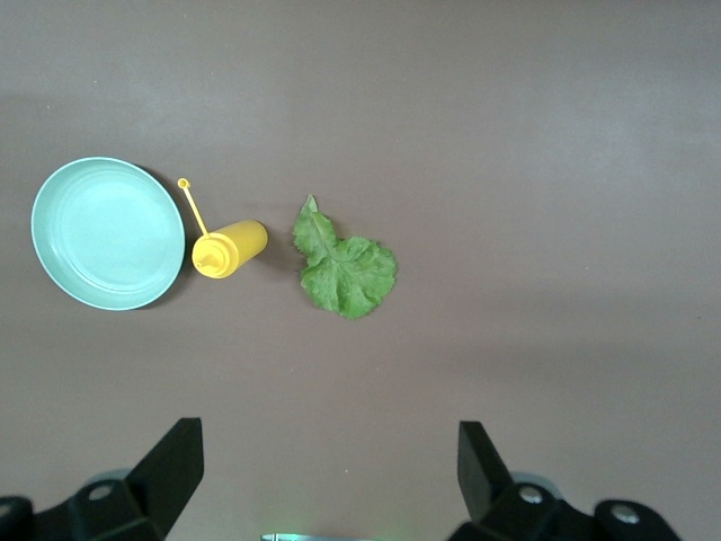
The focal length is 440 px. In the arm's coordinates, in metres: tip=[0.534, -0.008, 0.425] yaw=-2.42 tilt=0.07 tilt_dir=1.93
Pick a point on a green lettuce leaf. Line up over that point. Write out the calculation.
Green lettuce leaf: pixel (349, 275)
Where the gripper would land: (359, 261)
Offset right in the picture: about -0.013 m
Offset up in the picture: about -0.018 m
Picture right, in the arm's axes = (cos(yaw), sin(yaw)) = (cos(-2.42), sin(-2.42)) = (-0.751, -0.661)
Picture up, in the arm's axes = (-sin(yaw), cos(yaw)) = (0.661, -0.751)
Move = offset right * picture right + offset up * picture up = -0.013 * (-0.751, -0.661) + (-0.018) * (0.661, -0.751) = (-0.002, 0.022) m
Goal = tip + move = (0.534, -0.008) + (-0.002, 0.022) = (0.532, 0.014) m
Distance to move = sqrt((-0.002)^2 + 0.022^2) = 0.022 m
Lined up before moving (within 0.02 m)? 0.022 >= 0.02, so no
